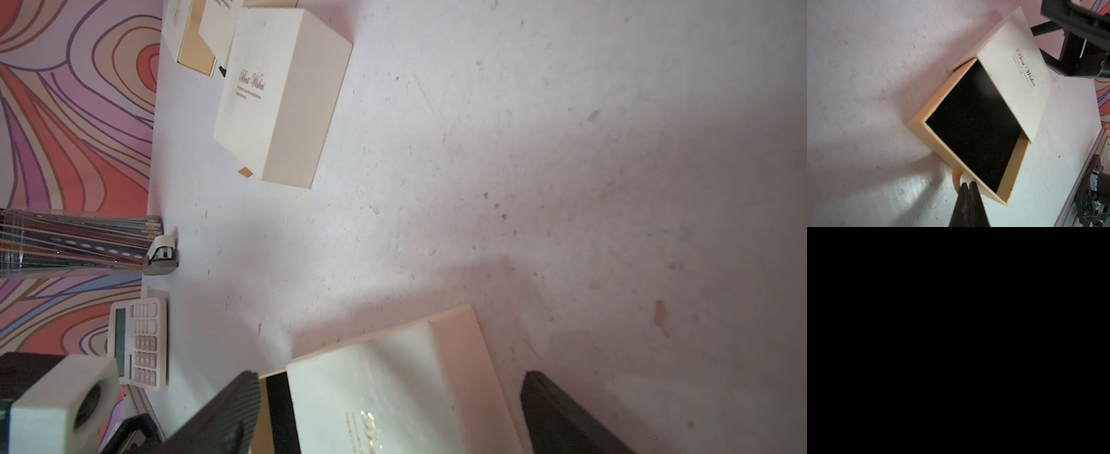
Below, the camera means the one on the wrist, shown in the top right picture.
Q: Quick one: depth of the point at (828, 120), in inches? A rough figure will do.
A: about 3 inches
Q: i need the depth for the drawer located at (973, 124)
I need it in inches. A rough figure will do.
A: about 4 inches
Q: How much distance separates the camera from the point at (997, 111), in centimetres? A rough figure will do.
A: about 12 centimetres
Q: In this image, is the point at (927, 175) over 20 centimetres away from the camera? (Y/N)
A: N
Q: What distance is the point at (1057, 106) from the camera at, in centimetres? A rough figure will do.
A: about 25 centimetres
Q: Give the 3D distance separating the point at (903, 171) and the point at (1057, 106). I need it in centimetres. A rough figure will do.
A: about 27 centimetres
